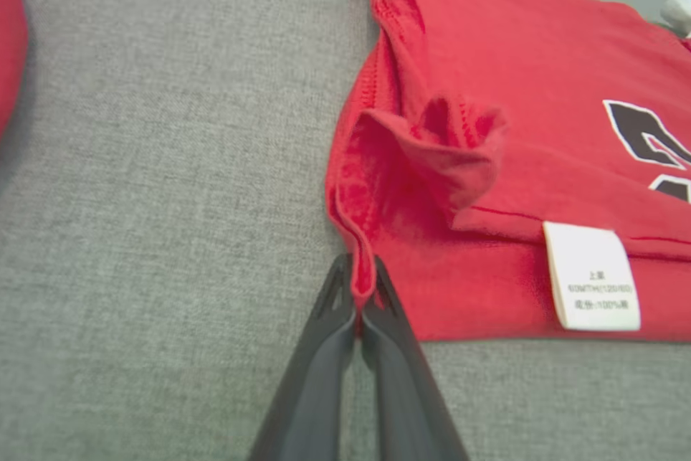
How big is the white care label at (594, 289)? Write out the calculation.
True size ≈ 3.5 cm
Endpoints: (585, 226), (600, 330)
Size in pixels = √((600 − 585)² + (330 − 226)²) = 105 px
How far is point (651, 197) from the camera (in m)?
0.14
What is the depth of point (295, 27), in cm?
15.0
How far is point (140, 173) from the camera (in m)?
0.11
